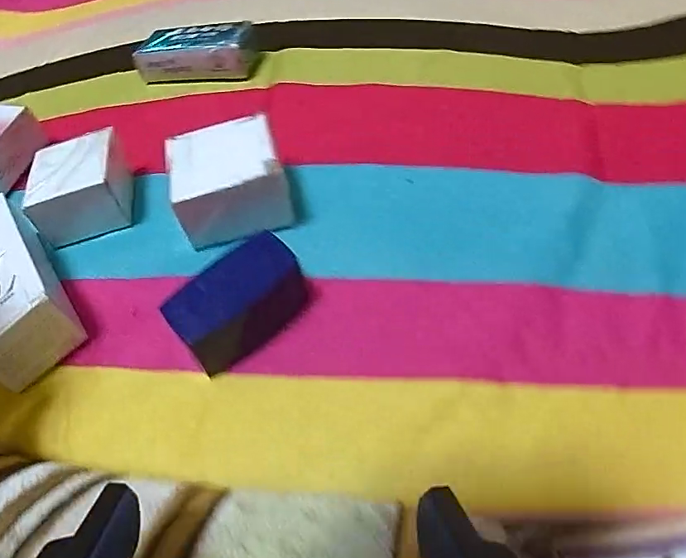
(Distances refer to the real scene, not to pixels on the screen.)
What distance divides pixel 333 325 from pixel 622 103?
0.218m

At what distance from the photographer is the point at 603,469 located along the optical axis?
150mm

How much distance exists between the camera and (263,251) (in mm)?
172

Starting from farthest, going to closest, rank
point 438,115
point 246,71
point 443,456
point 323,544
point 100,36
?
point 100,36 → point 246,71 → point 438,115 → point 443,456 → point 323,544

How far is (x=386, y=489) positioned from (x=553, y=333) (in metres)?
0.085

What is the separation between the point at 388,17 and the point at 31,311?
28.8 centimetres

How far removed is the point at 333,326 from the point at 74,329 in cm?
10.1

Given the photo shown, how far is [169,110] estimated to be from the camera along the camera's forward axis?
0.272 meters

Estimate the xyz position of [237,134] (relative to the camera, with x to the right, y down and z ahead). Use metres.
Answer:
(-0.041, -0.059, 0.197)

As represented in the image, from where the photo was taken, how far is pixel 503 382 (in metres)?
0.170

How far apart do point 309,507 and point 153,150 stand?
20.1 centimetres

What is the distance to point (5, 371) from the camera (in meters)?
0.163

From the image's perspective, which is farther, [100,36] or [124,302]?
[100,36]

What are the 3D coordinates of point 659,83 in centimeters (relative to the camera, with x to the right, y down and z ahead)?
(19.6, -12.6, 25.2)

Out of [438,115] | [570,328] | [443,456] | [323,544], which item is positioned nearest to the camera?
[323,544]

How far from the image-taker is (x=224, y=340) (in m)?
0.166

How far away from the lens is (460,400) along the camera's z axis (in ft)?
0.550

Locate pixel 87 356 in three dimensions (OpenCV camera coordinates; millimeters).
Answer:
(-102, 29, 185)

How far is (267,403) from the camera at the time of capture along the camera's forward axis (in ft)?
0.559

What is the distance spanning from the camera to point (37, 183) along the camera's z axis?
198mm

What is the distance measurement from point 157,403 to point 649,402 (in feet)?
0.602

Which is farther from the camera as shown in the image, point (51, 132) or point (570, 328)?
point (51, 132)
